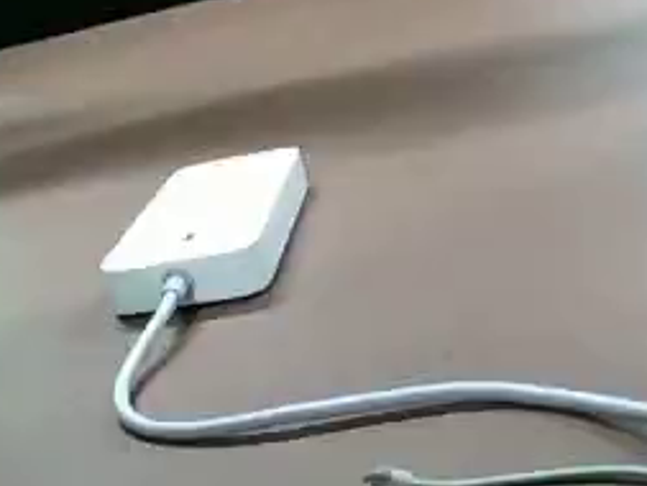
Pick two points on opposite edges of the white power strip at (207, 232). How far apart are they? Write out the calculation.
Real size ≈ 10.7 cm
Edges: (114, 250), (298, 216)
Apparent size = √((298 - 114)² + (250 - 216)²) = 187 px
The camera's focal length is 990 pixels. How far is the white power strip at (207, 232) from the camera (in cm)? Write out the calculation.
Distance = focal length × real size / apparent size = 990 × 10.7 / 187 = 56.6 cm
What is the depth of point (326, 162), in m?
0.701
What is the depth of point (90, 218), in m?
0.704
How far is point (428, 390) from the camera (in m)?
0.375
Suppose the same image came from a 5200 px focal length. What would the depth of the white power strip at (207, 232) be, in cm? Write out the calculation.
Distance = focal length × real size / apparent size = 5200 × 10.7 / 187 = 297.5 cm
